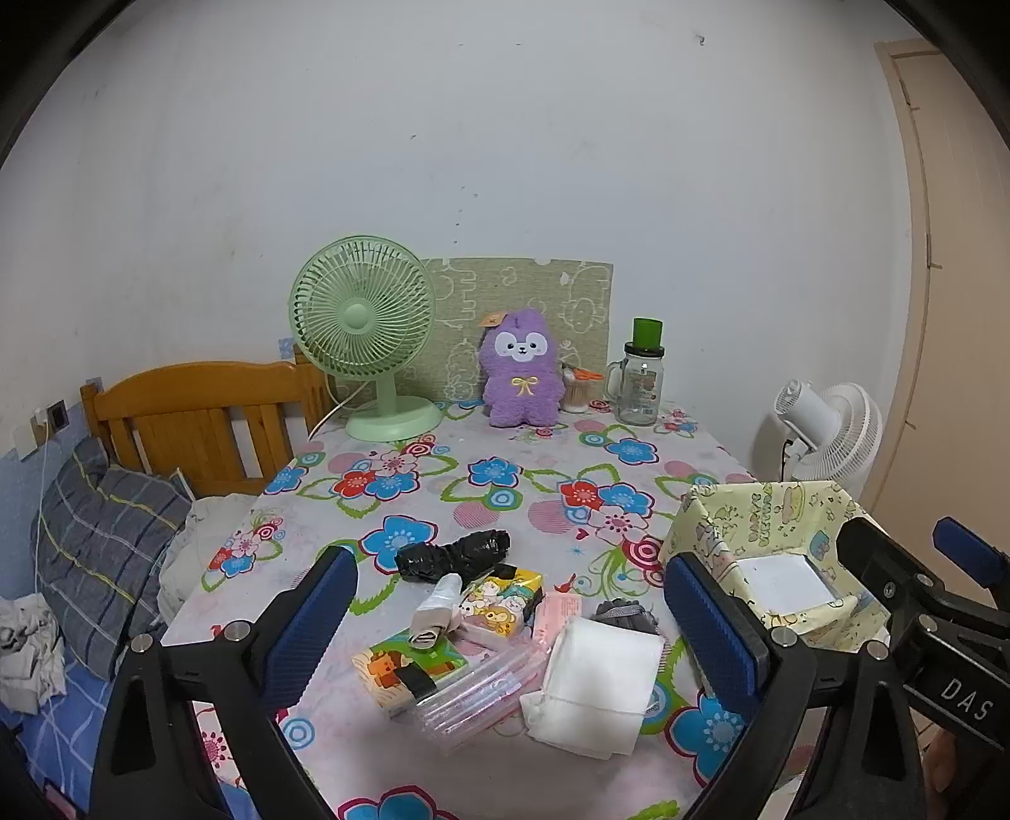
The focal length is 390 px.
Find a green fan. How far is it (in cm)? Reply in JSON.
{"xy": [363, 297], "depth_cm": 47.1}
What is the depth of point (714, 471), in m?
0.522
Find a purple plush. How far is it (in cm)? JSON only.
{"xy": [524, 388], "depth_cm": 63.8}
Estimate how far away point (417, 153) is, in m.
0.567
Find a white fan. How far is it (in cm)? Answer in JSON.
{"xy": [836, 425], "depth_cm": 63.2}
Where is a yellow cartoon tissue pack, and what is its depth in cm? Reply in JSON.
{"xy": [499, 602], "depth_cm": 28.6}
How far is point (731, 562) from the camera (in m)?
0.218
